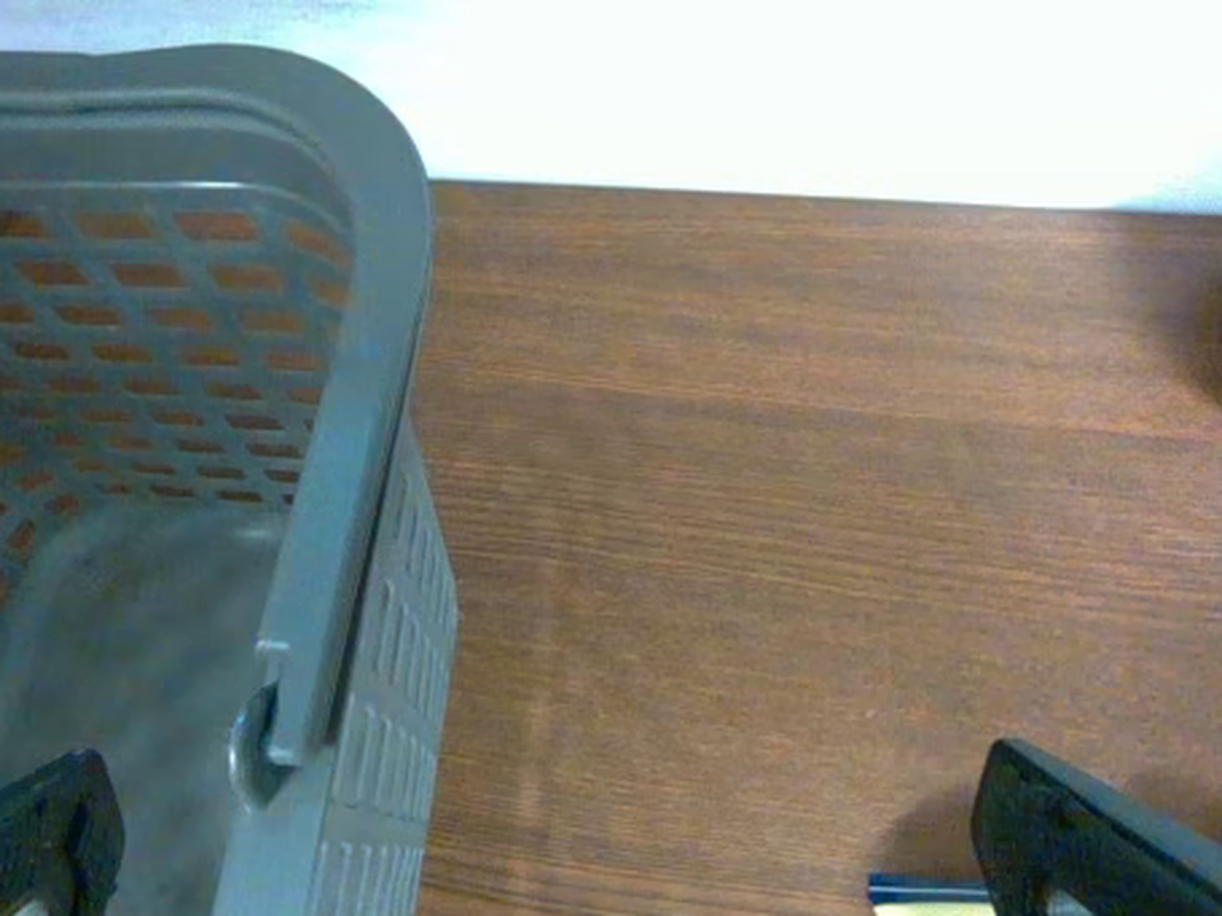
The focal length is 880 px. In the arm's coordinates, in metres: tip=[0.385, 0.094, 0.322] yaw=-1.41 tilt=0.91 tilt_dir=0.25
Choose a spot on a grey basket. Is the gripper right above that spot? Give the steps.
Grey basket: pixel (63, 264)
Where the gripper would land: (633, 877)
Error right in the image ≈ -0.208 m
Error up in the image ≈ 0.209 m
Image right, in the arm's axes = (cos(yaw), sin(yaw)) = (cos(-1.41), sin(-1.41)) = (0.160, -0.987)
Image up, in the arm's axes = (-sin(yaw), cos(yaw)) = (0.987, 0.160)
Move = error right · image right + error up · image up = -0.208 · (0.160, -0.987) + 0.209 · (0.987, 0.160) = (0.173, 0.239) m
New position = tip + move = (0.385, 0.094) + (0.173, 0.239) = (0.558, 0.333) m
Distance to move = √(0.173² + 0.239²) = 0.295 m
Lined up (within 0.02 m)? 0.295 ≥ 0.02, so no
